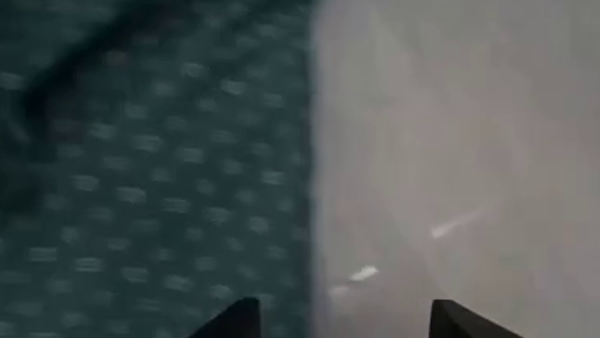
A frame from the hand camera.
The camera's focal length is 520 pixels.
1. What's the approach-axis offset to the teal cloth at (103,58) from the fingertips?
Something like 2.3 inches.
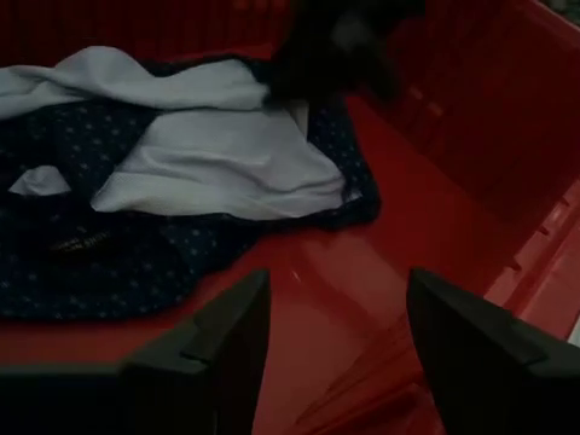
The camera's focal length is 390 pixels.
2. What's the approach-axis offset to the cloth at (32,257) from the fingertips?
Something like 3.1 inches.
